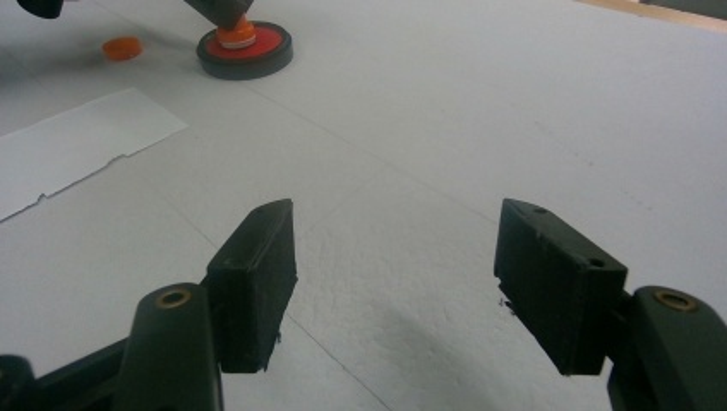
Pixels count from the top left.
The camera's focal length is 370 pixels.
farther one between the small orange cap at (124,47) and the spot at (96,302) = the small orange cap at (124,47)
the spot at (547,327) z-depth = 3.1 in
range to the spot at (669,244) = 6.4 in
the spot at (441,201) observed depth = 7.1 in
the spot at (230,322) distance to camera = 2.7 in
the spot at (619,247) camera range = 6.3 in
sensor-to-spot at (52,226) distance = 6.8 in
